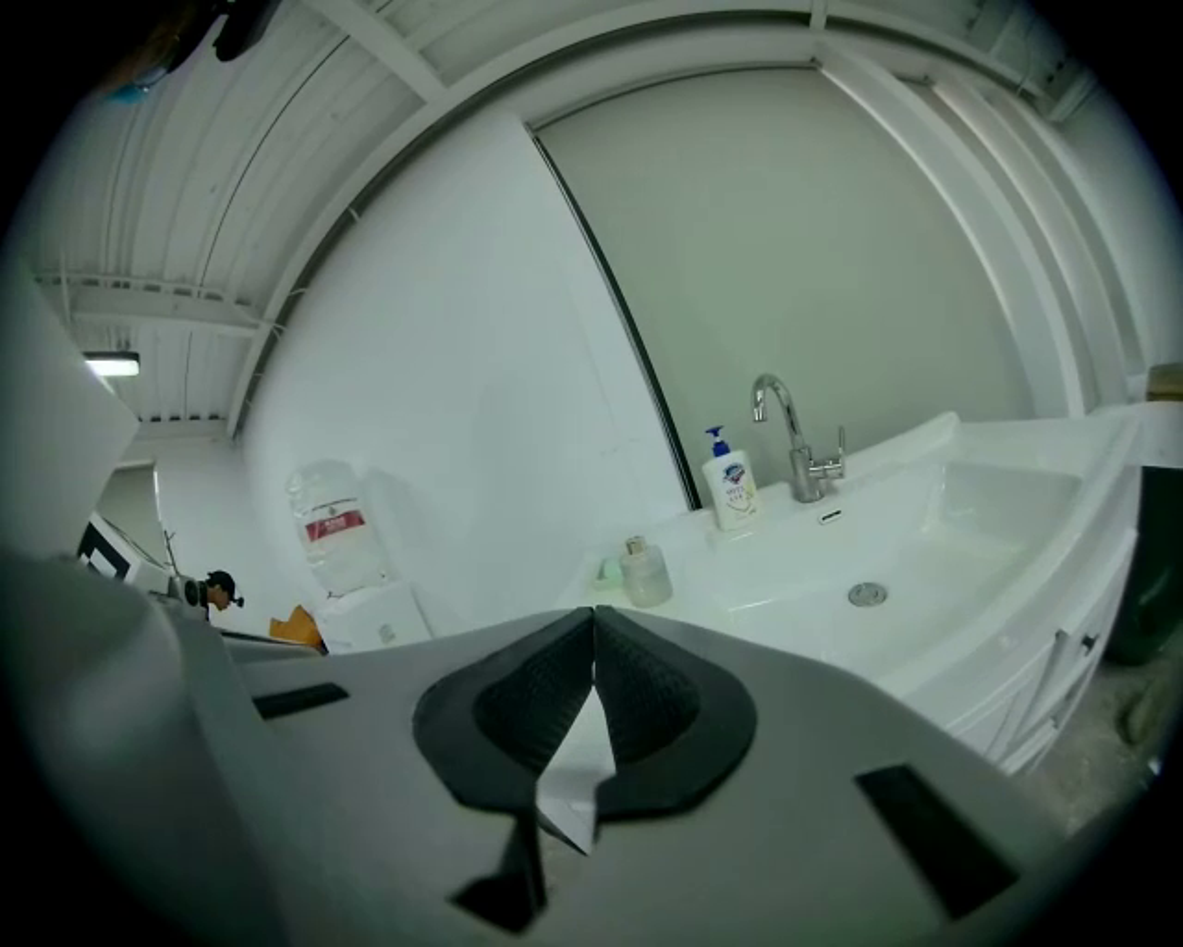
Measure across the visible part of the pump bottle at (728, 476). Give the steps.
True size: about 18.8 cm
Opposite edges: (714, 430), (744, 524)
Apparent size = sqrt((744 - 714)^2 + (524 - 430)^2) = 99 px
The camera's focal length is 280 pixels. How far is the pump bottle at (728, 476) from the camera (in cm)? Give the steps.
Distance = focal length * true size / apparent size = 280 * 18.8 / 99 = 53.2 cm
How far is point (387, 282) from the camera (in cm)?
82.4
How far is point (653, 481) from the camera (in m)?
0.61
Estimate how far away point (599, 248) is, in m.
0.73
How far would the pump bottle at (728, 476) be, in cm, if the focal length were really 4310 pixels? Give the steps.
Distance = focal length * true size / apparent size = 4310 * 18.8 / 99 = 818.5 cm
